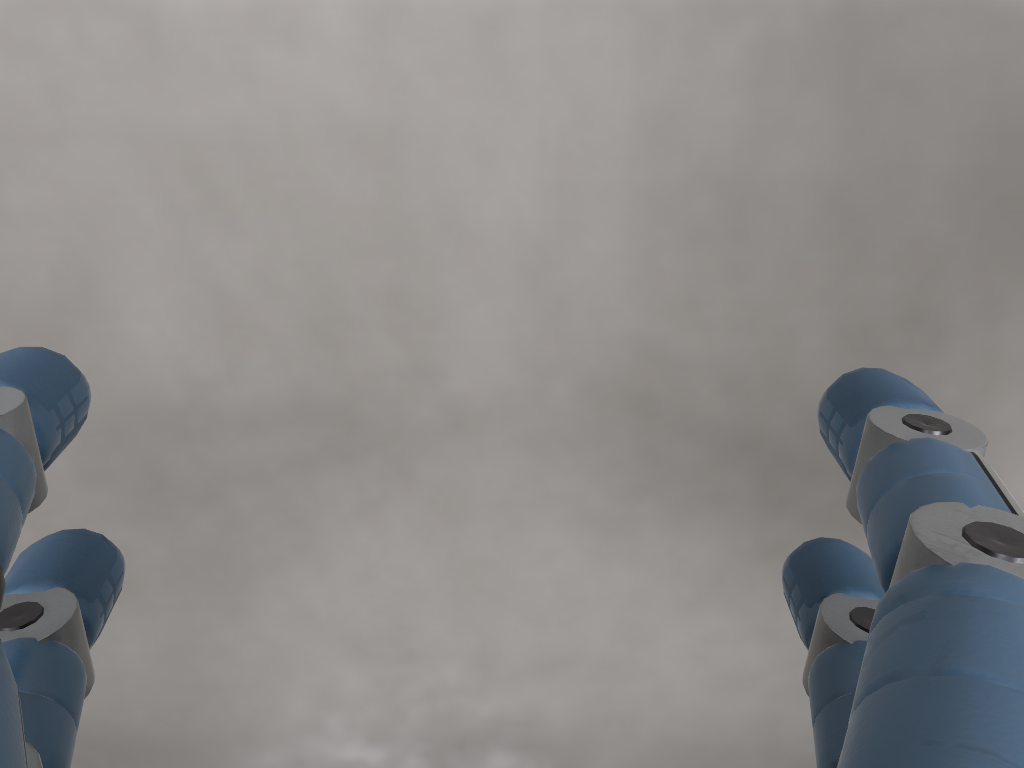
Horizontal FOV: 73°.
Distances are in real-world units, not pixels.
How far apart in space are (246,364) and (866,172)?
16.66 inches

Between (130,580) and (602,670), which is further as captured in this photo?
(602,670)

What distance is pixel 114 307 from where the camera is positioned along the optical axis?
0.454 metres

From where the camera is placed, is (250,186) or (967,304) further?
(967,304)

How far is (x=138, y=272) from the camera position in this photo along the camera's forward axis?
0.446 meters

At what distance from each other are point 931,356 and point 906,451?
1.512 ft

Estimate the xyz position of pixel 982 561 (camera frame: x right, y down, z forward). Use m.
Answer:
(0.048, 0.018, 0.072)

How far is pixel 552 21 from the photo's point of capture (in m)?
0.403

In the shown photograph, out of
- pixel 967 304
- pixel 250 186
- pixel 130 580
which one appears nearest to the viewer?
pixel 250 186

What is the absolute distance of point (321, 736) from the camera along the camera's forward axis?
597 millimetres

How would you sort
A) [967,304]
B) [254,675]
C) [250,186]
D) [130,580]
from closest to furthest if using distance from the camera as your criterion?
[250,186]
[967,304]
[130,580]
[254,675]

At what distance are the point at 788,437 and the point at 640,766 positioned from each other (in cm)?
33.7

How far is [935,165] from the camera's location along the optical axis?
17.41 inches

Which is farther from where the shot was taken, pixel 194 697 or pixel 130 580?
pixel 194 697

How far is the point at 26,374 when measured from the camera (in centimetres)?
11.0

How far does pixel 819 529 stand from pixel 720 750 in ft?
0.773

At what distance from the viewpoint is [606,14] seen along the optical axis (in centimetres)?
40.3

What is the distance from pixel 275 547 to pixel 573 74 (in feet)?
1.283

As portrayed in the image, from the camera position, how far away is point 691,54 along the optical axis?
1.354 ft

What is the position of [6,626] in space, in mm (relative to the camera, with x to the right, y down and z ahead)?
(-79, 38, 109)

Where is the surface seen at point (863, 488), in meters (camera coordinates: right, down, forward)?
(0.051, 0.015, 0.100)

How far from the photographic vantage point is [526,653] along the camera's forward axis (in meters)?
0.573

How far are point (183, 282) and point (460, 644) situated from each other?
34.6cm
